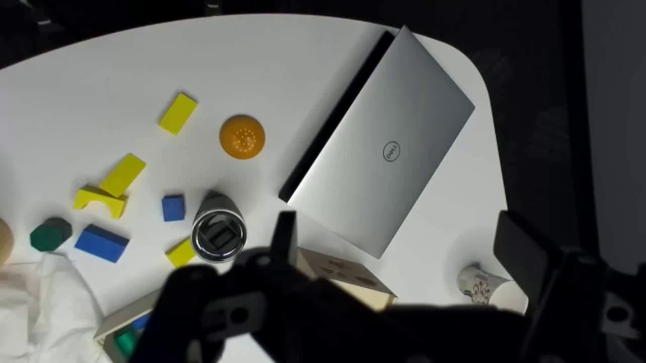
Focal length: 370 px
Out of point (556,217) and the wooden box at pixel (348,264), closest to the camera is the wooden box at pixel (348,264).
From where the picture was taken, point (338,264) is about 646 mm away.
From where the picture was taken, point (331,48) is about 620 mm away.
